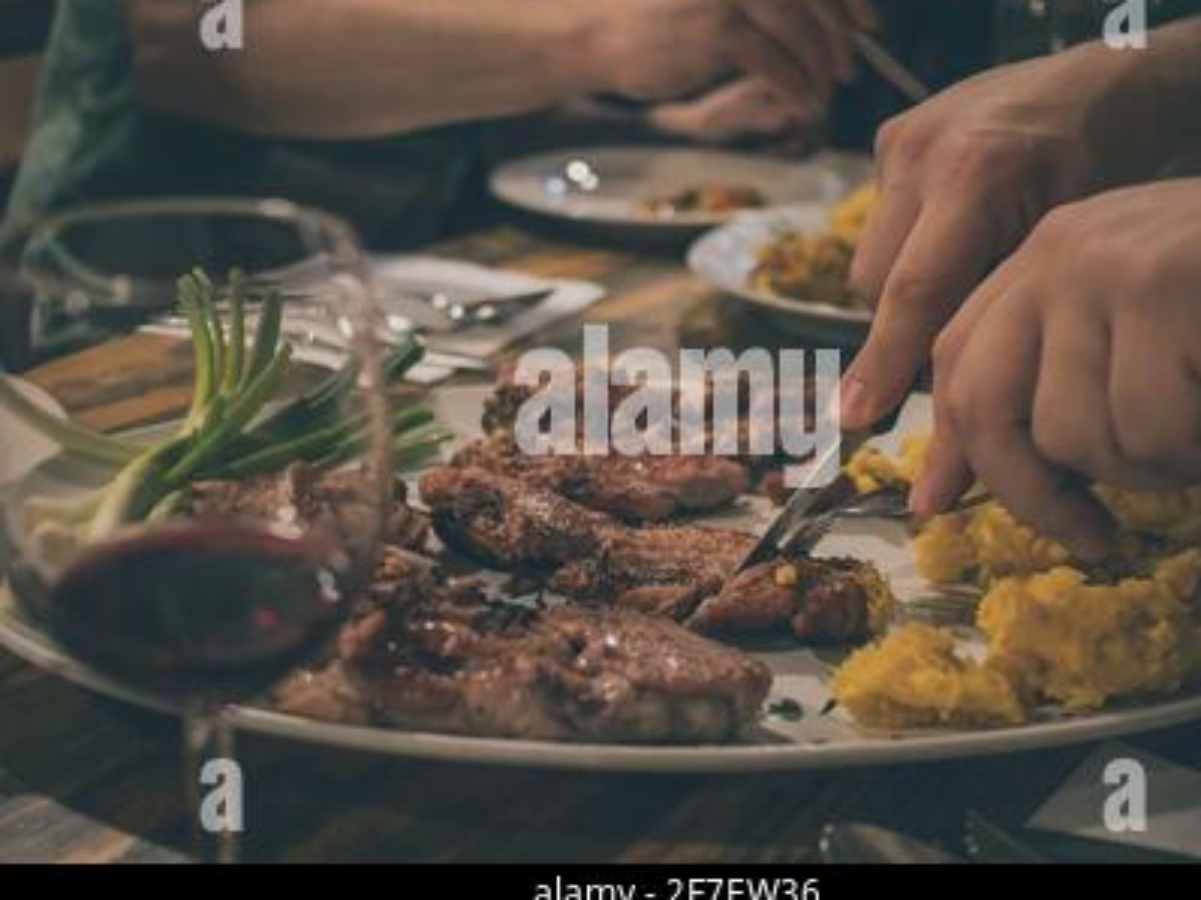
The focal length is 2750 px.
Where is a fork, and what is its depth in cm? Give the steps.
Pixel: (859, 510)
Edges: (787, 534), (988, 495)
Span in the image = √((988 - 787)² + (534 - 495)²) = 205 px
True span ≈ 6.9 cm
Depth = focal length · true span / span in the image = 2750 · 6.9 / 205 = 92.6 cm
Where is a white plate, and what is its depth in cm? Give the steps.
Pixel: (660, 179)
Edges: (492, 191), (868, 176)
Span in the image = √((868 - 492)² + (191 - 176)²) = 376 px
True span ≈ 21.3 cm
Depth = focal length · true span / span in the image = 2750 · 21.3 / 376 = 155.8 cm
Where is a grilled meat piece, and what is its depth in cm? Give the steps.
Pixel: (648, 564)
Edges: (425, 498), (865, 624)
Span in the image = √((865 - 425)² + (624 - 498)²) = 458 px
True span ≈ 14.8 cm
Depth = focal length · true span / span in the image = 2750 · 14.8 / 458 = 88.9 cm
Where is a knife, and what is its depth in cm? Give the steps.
Pixel: (814, 489)
Edges: (735, 573), (892, 410)
Span in the image = √((892 - 735)² + (573 - 410)²) = 226 px
True span ≈ 7.6 cm
Depth = focal length · true span / span in the image = 2750 · 7.6 / 226 = 92.5 cm
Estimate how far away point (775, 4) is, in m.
1.43
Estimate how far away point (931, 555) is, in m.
0.90
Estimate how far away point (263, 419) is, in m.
0.86
